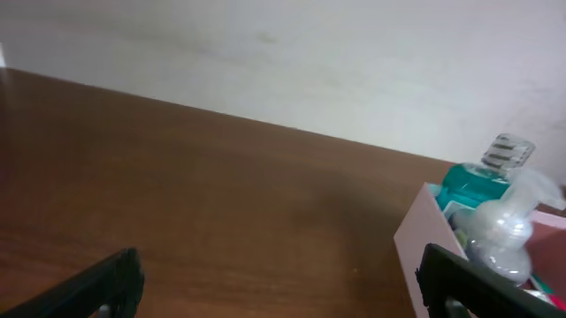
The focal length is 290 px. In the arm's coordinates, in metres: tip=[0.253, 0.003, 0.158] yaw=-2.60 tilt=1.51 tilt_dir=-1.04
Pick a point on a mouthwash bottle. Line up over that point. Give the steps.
Mouthwash bottle: pixel (474, 182)
Where the gripper would land: below the picture
Gap right in the picture ≈ 0.214 m
Gap up in the picture ≈ 0.182 m
Picture right, in the arm's axes = (cos(yaw), sin(yaw)) = (cos(-2.60), sin(-2.60)) = (-0.857, -0.516)
Picture up, in the arm's axes = (-sin(yaw), cos(yaw)) = (0.516, -0.857)
Move = gap right · picture right + gap up · picture up = 0.214 · (-0.857, -0.516) + 0.182 · (0.516, -0.857) = (-0.089, -0.266) m
Target = tip + move = (0.253, 0.003) + (-0.089, -0.266) = (0.164, -0.263) m
Length of the move = √((-0.089)² + (-0.266)²) = 0.280 m
Lined up before the move (within 0.02 m)? 0.280 ≥ 0.02, so no
